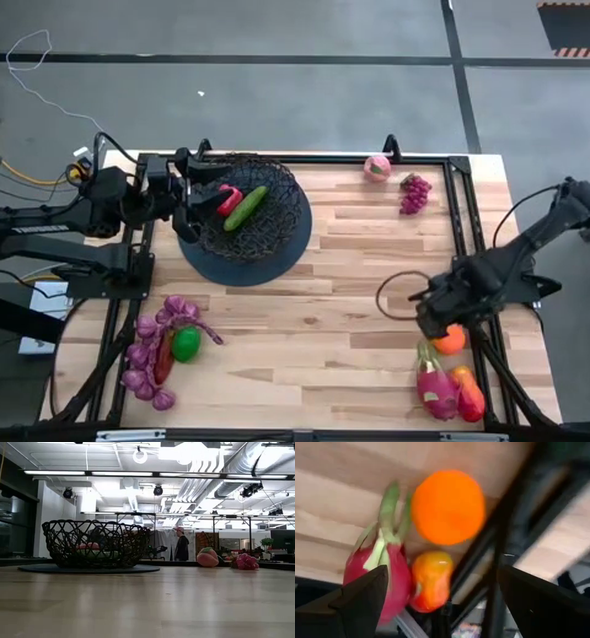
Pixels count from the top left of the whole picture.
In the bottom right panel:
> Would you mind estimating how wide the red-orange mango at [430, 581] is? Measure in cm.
about 5.2 cm
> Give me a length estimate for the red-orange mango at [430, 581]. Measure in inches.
about 3.5 in
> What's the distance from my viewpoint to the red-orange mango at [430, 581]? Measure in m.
about 0.242 m
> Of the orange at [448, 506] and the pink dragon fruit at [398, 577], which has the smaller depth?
the orange
